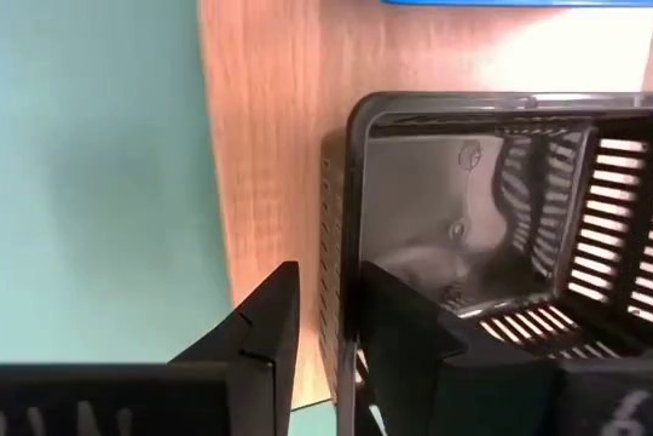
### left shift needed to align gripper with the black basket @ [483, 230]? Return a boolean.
False

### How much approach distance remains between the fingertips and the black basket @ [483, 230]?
6.9 cm.

